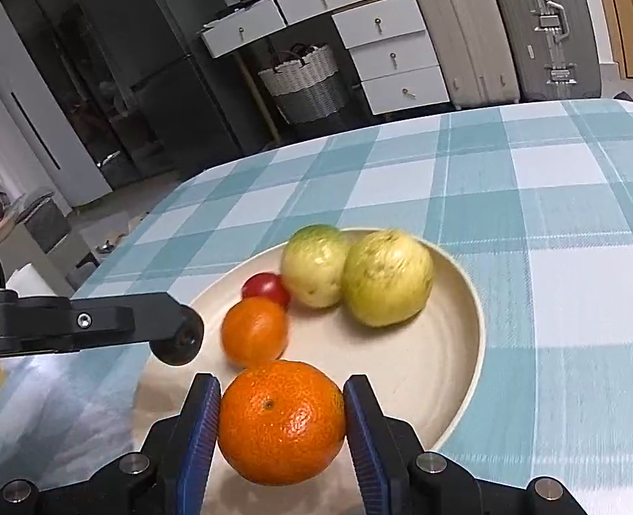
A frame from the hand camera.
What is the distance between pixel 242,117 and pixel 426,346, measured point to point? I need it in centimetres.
The vector from pixel 242,117 to pixel 426,346 has a length of 196.9 centimetres.
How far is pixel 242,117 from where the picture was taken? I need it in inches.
Relative to the camera, pixel 242,117 sits at a depth of 77.1 inches.
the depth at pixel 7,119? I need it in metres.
In this image, the depth of pixel 7,119 is roughly 2.479 metres.
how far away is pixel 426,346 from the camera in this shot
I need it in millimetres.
The estimated depth of pixel 426,346 from the camera is 197 millimetres.
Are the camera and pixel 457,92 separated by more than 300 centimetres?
No.
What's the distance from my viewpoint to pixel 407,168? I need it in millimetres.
Pixel 407,168 has a depth from the camera of 370 millimetres.
